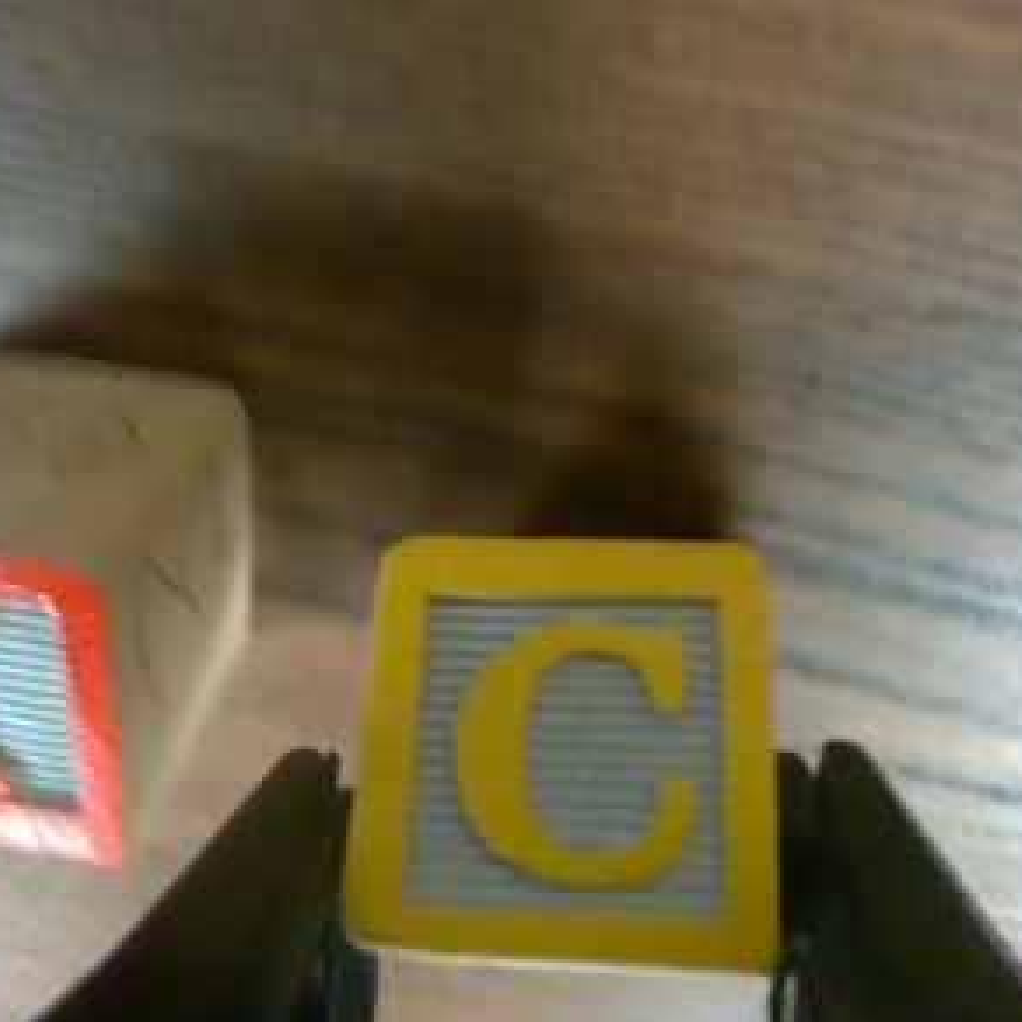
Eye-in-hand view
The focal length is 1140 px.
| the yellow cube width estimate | 0.029 meters |
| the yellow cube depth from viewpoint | 0.080 meters |
